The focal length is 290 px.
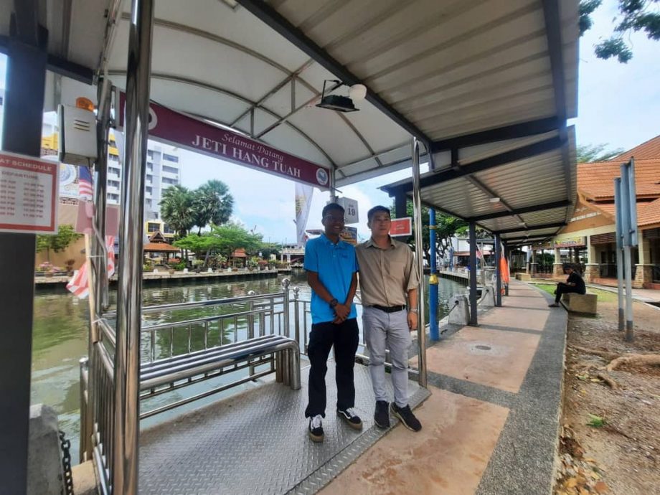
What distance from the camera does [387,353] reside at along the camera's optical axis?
340 centimetres

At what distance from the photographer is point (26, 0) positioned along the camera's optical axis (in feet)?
4.80

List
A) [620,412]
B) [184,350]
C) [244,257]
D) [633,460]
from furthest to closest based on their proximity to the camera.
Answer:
[244,257]
[184,350]
[620,412]
[633,460]

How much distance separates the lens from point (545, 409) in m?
2.55

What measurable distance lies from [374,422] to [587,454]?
1.63 meters

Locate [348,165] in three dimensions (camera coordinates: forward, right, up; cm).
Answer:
(427, 27, 120)

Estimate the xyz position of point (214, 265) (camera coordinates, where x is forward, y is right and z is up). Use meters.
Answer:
(37.22, -14.63, -2.32)

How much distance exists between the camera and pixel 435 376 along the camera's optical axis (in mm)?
3320

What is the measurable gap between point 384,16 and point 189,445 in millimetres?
2948

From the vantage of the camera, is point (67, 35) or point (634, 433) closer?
point (67, 35)

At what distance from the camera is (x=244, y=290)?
75.4 feet

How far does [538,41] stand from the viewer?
1.75 meters

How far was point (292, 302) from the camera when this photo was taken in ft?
13.9

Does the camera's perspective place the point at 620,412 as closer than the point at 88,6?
No

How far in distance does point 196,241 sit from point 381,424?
115 feet

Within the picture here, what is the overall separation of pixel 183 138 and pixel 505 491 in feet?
11.6

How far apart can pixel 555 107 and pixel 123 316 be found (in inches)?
124

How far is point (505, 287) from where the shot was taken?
11.8 metres

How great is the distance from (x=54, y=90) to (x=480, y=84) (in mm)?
3295

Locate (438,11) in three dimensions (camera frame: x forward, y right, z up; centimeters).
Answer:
(159, 59, 128)

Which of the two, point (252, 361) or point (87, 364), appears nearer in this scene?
point (87, 364)

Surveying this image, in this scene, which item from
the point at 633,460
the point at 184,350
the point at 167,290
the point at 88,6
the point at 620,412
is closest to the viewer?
the point at 88,6

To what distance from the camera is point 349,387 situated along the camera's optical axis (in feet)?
7.48
